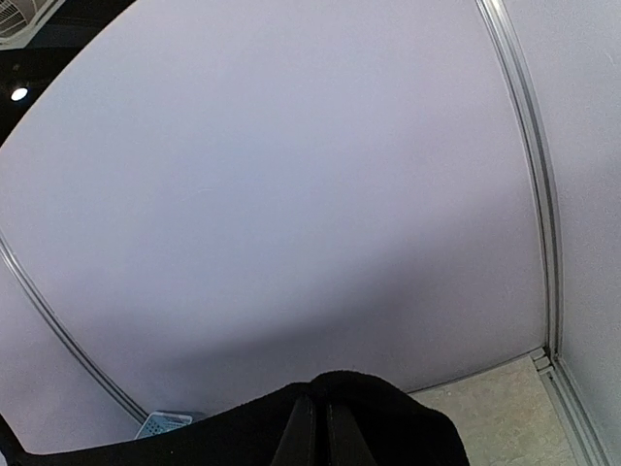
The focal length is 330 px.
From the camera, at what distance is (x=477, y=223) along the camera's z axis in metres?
0.484

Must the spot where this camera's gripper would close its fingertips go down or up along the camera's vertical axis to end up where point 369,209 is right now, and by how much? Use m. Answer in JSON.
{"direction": "up", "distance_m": 0.088}

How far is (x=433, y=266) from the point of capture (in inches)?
20.74

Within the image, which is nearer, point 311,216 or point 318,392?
point 318,392

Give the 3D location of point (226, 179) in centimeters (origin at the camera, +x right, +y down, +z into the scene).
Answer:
(-13.4, -8.4, 50.2)

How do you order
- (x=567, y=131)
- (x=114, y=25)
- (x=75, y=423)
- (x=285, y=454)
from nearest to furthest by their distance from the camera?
(x=285, y=454), (x=567, y=131), (x=114, y=25), (x=75, y=423)

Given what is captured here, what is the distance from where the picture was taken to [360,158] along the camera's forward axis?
0.465m

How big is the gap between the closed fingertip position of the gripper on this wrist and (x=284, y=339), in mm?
568

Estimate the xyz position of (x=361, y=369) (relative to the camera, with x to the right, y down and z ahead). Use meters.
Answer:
(0.103, 0.287, 0.651)

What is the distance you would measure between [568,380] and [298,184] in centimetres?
66.7

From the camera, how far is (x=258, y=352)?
0.662 m

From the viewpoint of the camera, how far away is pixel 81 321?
2.376 feet

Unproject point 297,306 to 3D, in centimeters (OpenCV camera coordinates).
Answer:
(-2.7, 13.4, 59.4)

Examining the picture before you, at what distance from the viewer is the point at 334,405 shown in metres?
0.080

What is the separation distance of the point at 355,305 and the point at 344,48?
0.420m

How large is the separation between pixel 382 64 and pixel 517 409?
649 millimetres

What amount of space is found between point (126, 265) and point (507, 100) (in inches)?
29.43

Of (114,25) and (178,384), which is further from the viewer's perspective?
(178,384)

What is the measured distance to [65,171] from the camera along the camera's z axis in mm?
531

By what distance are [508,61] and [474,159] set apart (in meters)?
0.155

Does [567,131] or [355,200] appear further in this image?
[355,200]

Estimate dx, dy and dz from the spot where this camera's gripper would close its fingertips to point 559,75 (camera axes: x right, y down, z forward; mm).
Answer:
(286, -235, 186)

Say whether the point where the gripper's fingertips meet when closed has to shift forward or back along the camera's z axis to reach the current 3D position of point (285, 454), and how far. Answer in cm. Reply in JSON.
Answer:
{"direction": "back", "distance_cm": 3.0}

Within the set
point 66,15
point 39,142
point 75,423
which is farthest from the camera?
point 66,15

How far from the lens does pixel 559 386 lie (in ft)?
1.599

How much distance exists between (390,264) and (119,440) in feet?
3.191

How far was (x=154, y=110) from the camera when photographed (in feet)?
1.522
